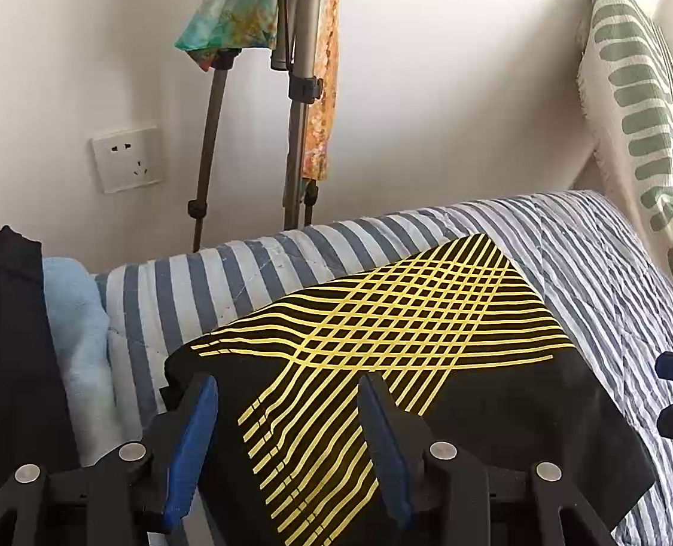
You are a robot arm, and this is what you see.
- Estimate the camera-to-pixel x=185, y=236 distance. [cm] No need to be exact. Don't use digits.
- Fifty-two centimetres
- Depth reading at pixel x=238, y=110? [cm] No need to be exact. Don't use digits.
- Forty-one centimetres
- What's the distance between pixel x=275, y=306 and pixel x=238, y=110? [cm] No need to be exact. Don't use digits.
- Thirty-three centimetres
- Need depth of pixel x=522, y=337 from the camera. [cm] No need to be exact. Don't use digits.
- Twenty-two centimetres
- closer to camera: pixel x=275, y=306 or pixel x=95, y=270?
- Pixel x=275, y=306
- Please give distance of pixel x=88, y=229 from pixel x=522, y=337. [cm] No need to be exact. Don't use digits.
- Fifty-two centimetres
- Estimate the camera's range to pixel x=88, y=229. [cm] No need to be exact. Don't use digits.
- Forty-two centimetres
